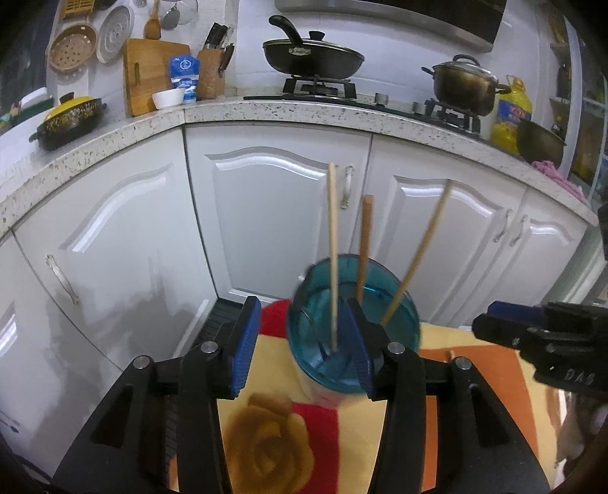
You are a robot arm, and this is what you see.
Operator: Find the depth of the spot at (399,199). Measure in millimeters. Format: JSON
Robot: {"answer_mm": 493}
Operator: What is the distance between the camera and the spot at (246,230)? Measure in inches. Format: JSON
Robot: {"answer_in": 25.5}
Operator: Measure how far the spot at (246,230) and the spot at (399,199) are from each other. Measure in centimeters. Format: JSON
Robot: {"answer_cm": 41.4}
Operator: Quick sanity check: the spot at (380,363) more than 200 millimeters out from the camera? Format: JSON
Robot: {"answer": false}
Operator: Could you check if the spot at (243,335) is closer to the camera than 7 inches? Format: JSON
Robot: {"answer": true}
